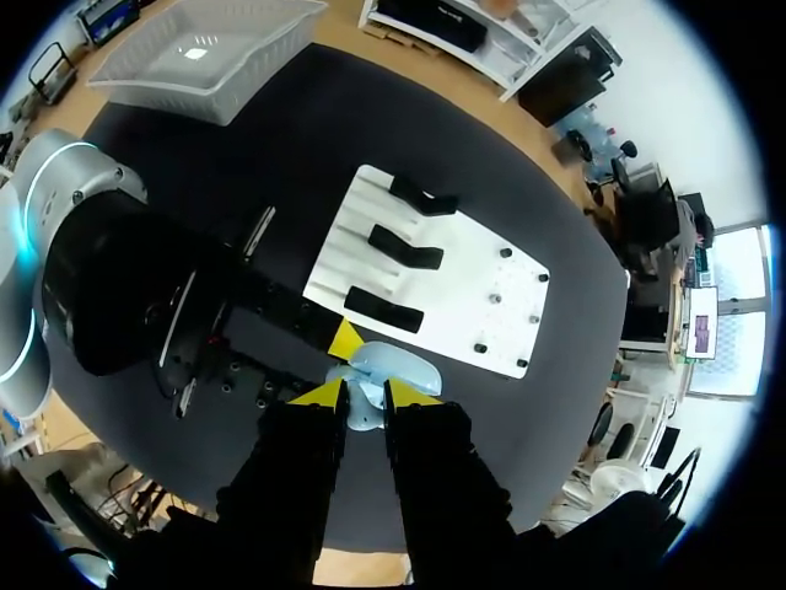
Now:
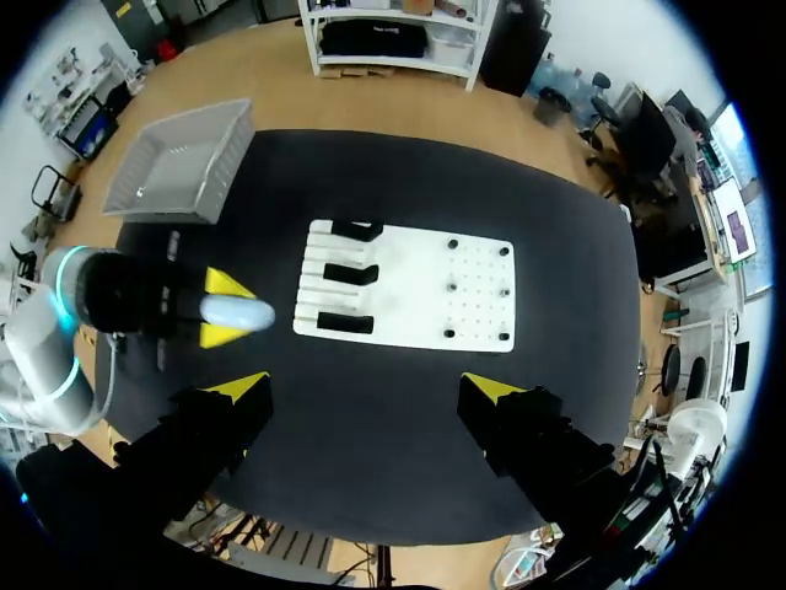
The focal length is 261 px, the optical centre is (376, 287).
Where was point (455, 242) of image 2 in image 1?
[509, 252]
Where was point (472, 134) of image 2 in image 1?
hidden
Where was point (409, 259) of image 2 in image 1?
[464, 254]
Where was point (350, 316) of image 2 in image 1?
[392, 303]
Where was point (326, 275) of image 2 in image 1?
[371, 240]
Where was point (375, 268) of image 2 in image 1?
[438, 252]
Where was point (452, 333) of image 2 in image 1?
[484, 349]
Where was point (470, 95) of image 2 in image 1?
[501, 106]
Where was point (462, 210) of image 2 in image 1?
[517, 221]
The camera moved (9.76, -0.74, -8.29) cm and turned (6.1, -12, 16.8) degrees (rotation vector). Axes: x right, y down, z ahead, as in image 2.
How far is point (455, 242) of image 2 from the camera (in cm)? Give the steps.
Same point in image 1: (509, 252)
Lens distortion: too large to triangulate
Depth ≈ 33.7 cm
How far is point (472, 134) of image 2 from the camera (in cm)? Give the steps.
Same point in image 1: hidden, so can't triangulate
Depth ≈ 130.2 cm
